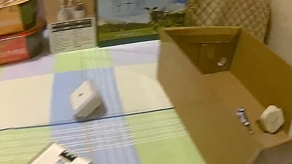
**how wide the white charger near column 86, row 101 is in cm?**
5.9

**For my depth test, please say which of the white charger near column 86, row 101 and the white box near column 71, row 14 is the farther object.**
white box

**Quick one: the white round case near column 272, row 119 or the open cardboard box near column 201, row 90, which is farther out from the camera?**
white round case

